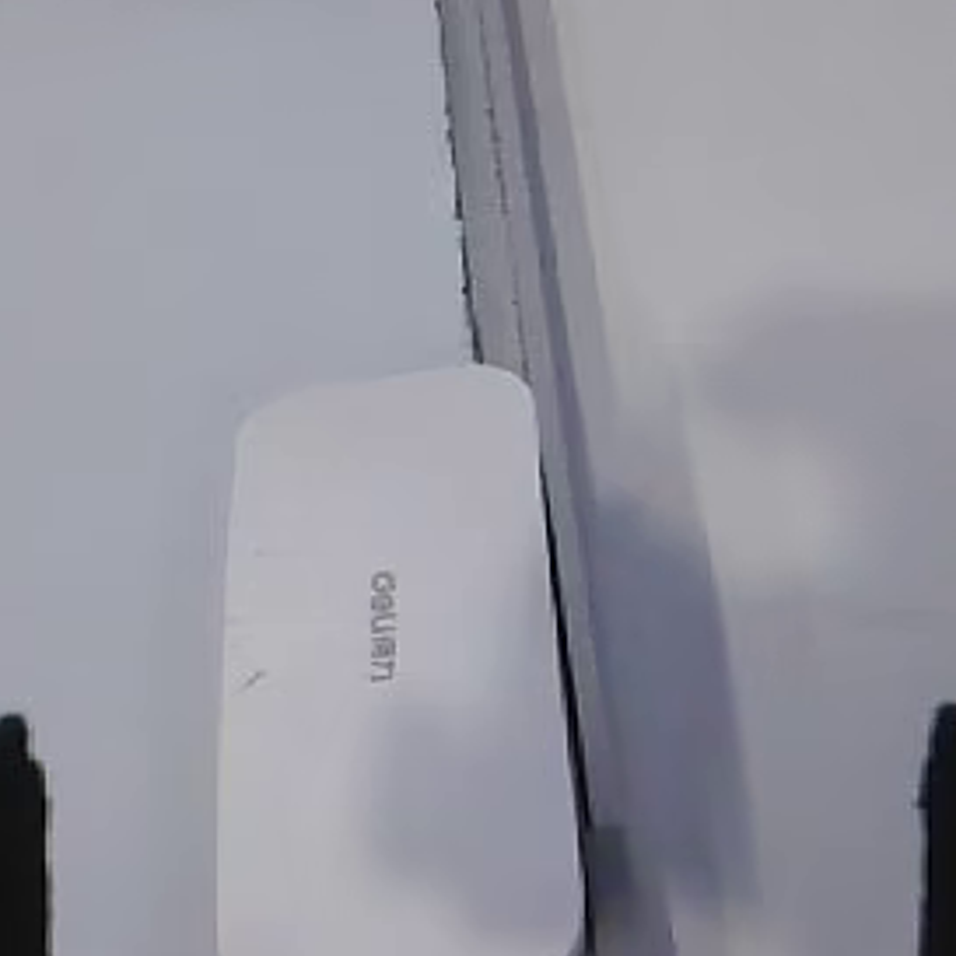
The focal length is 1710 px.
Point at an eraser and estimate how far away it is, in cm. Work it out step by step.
Pixel: (400, 691)
Opposite edges: (222, 700), (565, 700)
Span in the image = 565 - 222 = 343 px
Physical span ≈ 6.1 cm
Depth = focal length × physical span / span in the image = 1710 × 6.1 / 343 = 30.4 cm
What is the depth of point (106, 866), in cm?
32.7
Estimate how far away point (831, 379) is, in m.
0.385
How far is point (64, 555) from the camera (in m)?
0.370
